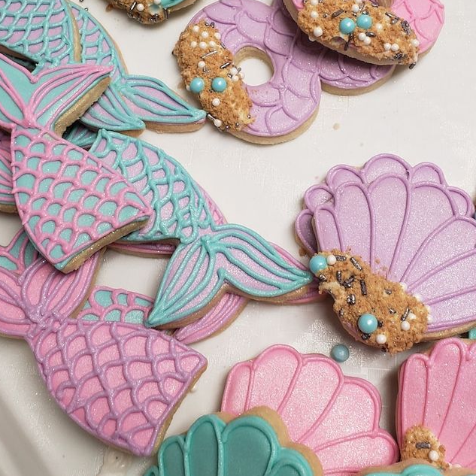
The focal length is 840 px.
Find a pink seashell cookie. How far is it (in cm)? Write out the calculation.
Pixel: (316, 409)
Edge pixels: (239, 363), (394, 461)
Size in pixels = √((394 - 239)² + (461 - 363)²) = 183 px
Physical size ≈ 6.2 cm
Depth = focal length · physical size / size in pixels = 840 · 6.2 / 183 = 28.5 cm
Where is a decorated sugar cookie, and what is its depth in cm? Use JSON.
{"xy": [70, 48], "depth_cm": 32.9}
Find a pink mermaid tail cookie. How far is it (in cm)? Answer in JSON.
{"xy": [52, 162], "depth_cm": 30.2}
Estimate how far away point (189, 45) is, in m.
0.331
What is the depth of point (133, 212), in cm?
29.5
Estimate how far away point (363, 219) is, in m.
0.300
